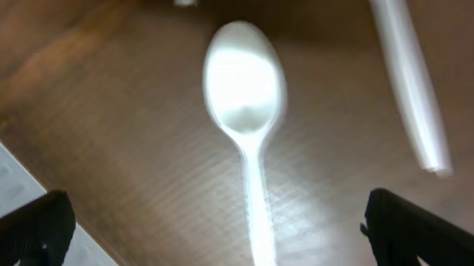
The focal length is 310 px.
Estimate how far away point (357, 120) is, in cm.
16.6
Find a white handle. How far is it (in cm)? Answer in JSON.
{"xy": [411, 84], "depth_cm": 15.9}
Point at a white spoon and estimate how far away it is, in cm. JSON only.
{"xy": [245, 91], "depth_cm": 16.4}
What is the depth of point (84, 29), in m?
0.17
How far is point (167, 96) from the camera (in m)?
0.17
